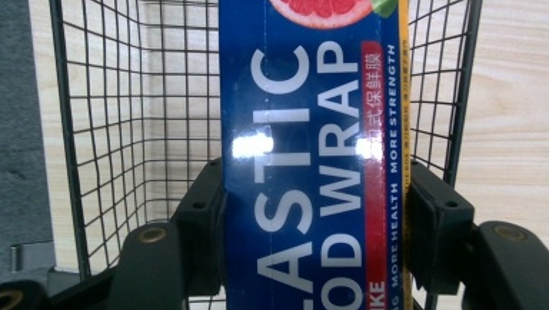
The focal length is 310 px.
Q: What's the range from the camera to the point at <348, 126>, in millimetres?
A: 77 millimetres
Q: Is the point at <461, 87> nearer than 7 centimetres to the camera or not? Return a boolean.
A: False
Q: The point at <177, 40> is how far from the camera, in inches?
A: 7.1 inches
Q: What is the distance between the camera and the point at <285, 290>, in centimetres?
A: 8.0 centimetres
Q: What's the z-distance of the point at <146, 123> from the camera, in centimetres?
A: 18.9 centimetres
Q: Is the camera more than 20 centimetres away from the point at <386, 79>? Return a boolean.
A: False
